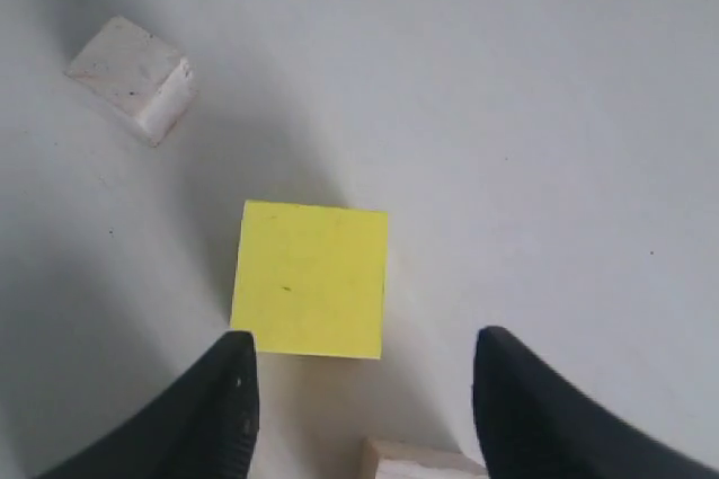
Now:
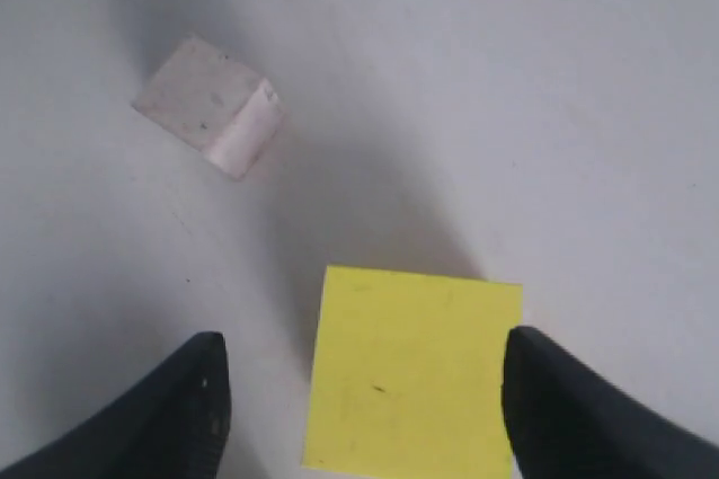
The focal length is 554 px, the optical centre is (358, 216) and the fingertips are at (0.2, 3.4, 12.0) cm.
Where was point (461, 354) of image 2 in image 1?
[346, 262]
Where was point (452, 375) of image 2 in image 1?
[340, 277]
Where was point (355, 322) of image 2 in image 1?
[269, 241]
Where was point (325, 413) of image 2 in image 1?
[246, 307]
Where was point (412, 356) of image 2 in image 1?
[311, 264]
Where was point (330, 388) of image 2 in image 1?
[250, 289]
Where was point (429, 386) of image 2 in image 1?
[324, 285]
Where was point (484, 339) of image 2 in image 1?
[362, 252]
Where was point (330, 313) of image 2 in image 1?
[249, 235]
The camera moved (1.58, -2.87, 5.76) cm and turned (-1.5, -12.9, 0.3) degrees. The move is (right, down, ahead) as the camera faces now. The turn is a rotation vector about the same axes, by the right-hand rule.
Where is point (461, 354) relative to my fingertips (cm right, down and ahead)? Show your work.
In image 1: (346, 262)
Lens distortion: small
Corrected for the turn = (346, 262) rotated by (1.5, 12.9, -0.3) degrees = (472, 248)
Parallax in y = 248 - 354 = -106 px
Pixels from centre = 248 - 216 = 32 px
Depth = (focal length * move down - pixels from centre * move ahead) / parallax = (554 * (-2.87) - 32 * 5.76) / (-106) = (-1589.98 - 184.32) / (-106) = -1774.3 / (-106) = 16.7 cm
Right of the camera = (x - centre x) * depth / focal length = (461 - 358) * 16.7 / 554 = 3.1 cm
Down from the camera = (y - centre y) * depth / focal length = (354 - 216) * 16.7 / 554 = 4.2 cm
From the fingertips = (right, down, depth) - fingertips = (3.1, 4.2, 16.7) - (0.2, 3.4, 12.0) = (2.9, 0.8, 4.7) cm
Between the fingers? no
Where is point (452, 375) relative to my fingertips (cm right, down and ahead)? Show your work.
In image 1: (340, 277)
Lens distortion: small
Corrected for the turn = (340, 277) rotated by (1.5, 12.9, -0.3) degrees = (466, 263)
Parallax in y = 263 - 375 = -112 px
Pixels from centre = 263 - 216 = 47 px
Depth = (focal length * move down - pixels from centre * move ahead) / parallax = (554 * (-2.87) - 47 * 5.76) / (-112) = (-1589.98 - 270.72) / (-112) = -1860.7 / (-112) = 16.6 cm
Right of the camera = (x - centre x) * depth / focal length = (452 - 358) * 16.6 / 554 = 2.8 cm
Down from the camera = (y - centre y) * depth / focal length = (375 - 216) * 16.6 / 554 = 4.8 cm
From the fingertips = (right, down, depth) - fingertips = (2.8, 4.8, 16.6) - (0.2, 3.4, 12.0) = (2.6, 1.4, 4.6) cm
Between the fingers? no
